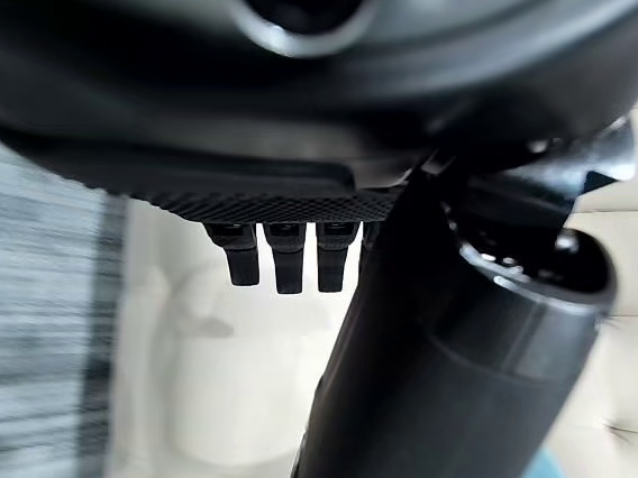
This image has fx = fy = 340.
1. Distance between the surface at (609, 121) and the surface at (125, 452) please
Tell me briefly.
Estimated: 579 mm.
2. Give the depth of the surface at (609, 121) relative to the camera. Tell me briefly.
55 mm, roughly.
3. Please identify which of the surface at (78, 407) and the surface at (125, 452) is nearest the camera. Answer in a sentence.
It's the surface at (125, 452).
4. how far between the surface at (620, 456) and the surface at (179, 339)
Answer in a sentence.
I'd say 761 mm.
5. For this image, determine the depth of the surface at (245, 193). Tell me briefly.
Roughly 71 mm from the viewpoint.
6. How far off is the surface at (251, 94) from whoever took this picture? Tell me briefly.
Roughly 50 mm.
